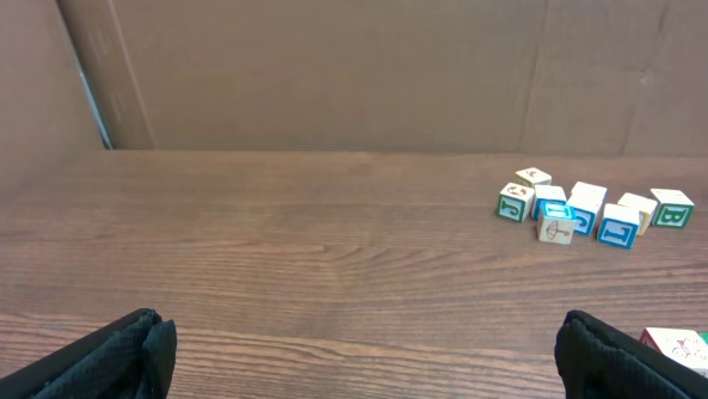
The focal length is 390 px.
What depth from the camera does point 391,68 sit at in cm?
56.2

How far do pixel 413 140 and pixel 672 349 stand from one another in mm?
432

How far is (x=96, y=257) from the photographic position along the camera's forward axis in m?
0.411

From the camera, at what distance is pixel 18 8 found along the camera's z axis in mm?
543

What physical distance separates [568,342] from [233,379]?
0.249m

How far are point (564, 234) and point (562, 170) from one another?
17.7 centimetres

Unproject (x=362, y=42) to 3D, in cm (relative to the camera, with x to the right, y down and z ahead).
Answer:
(1.2, -22.4, 54.9)

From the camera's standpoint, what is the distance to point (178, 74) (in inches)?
24.36

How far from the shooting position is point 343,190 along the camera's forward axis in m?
0.513

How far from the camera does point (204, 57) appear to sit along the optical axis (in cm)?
59.6

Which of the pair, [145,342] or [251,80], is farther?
[251,80]

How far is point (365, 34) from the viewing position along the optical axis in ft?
1.776

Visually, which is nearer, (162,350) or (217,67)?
(162,350)

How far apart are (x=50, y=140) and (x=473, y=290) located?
0.671m

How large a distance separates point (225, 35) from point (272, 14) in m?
0.083

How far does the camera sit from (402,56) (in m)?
0.551

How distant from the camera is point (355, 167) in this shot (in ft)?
1.891

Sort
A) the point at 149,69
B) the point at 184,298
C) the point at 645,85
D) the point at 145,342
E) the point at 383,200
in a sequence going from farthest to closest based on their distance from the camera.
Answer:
the point at 149,69 → the point at 645,85 → the point at 383,200 → the point at 184,298 → the point at 145,342

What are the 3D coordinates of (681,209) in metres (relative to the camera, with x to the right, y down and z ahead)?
(0.334, 0.010, 0.394)

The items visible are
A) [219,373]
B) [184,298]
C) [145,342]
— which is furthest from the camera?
[184,298]

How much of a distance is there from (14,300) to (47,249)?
0.285 feet

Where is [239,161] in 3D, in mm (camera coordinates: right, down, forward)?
(-183, -60, 618)

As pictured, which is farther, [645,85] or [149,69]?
[149,69]
